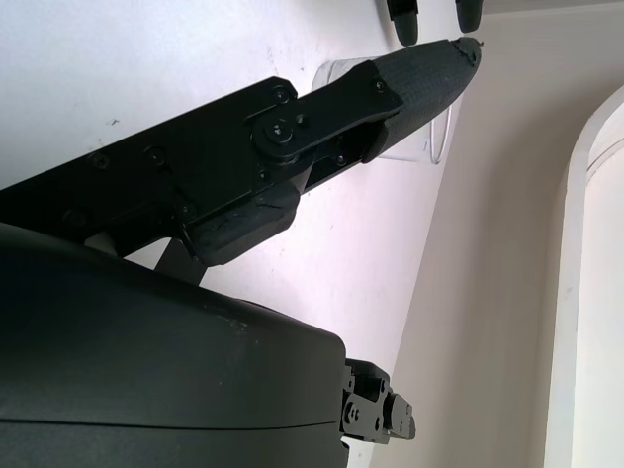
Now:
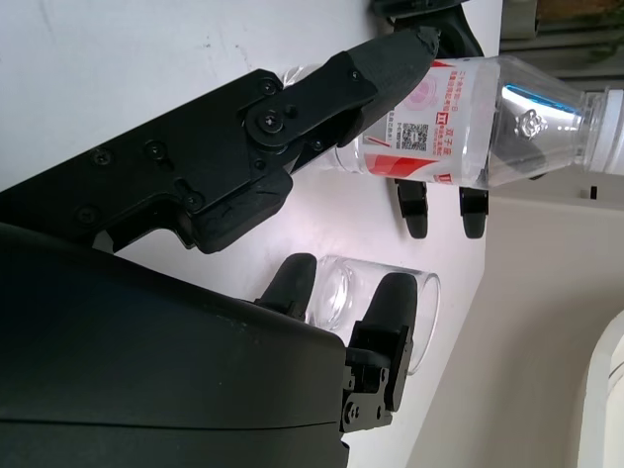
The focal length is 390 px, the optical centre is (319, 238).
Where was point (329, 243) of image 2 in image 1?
[327, 48]
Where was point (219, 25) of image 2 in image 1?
out of view
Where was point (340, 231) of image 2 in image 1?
[335, 32]
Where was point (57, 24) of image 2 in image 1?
out of view
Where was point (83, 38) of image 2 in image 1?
out of view
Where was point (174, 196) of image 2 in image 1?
on the gripper
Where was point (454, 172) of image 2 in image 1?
out of view
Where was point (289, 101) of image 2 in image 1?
on the gripper
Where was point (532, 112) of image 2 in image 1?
out of view
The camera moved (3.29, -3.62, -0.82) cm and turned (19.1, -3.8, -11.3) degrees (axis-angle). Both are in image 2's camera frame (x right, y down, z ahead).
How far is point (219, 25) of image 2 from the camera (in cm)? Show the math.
Same point in image 1: out of view, so can't triangulate
Depth ≈ 17.1 cm
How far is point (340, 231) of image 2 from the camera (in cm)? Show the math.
Same point in image 1: (335, 32)
Lens distortion: small
With the camera's turn undone = (335, 32) rotated by (-19.1, 3.8, 11.3) degrees = (382, 185)
Shift in y = 185 - 231 = -46 px
Pixels from centre = 185 - 238 = -53 px
Depth = (focal length · move down - pixels from centre · move ahead) / shift = (390 · (-3.62) - (-53) · (-0.82)) / (-46) = (-1411.8 - 43.46) / (-46) = -1455.26 / (-46) = 31.6 cm
